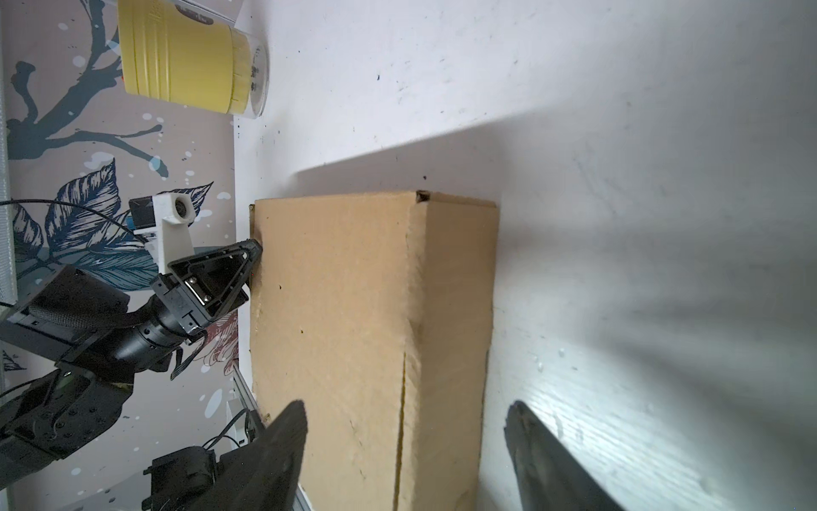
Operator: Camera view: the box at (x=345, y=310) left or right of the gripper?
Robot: left
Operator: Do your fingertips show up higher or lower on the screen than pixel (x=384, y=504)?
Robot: higher
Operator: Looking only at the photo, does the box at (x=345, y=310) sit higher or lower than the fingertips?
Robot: higher
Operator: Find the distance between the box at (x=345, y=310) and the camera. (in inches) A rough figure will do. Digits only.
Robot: 6
